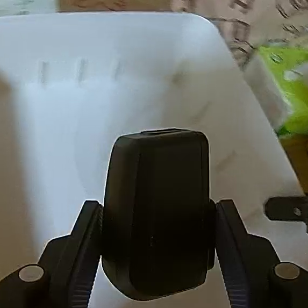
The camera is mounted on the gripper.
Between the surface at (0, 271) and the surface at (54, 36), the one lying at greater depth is the surface at (54, 36).
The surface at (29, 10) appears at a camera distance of 36 centimetres.
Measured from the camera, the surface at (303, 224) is 22 centimetres away.
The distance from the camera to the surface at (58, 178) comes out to 28 centimetres.
